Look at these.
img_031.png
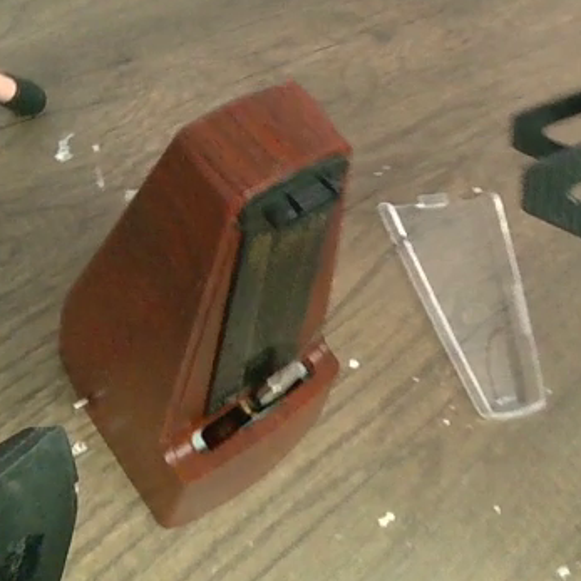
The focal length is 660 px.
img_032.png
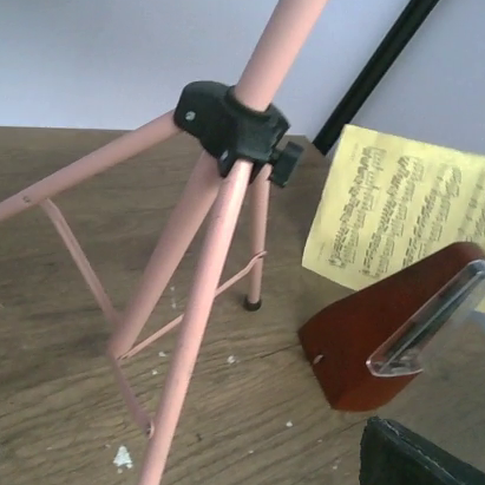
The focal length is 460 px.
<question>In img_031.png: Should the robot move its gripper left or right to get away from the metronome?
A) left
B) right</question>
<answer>B</answer>
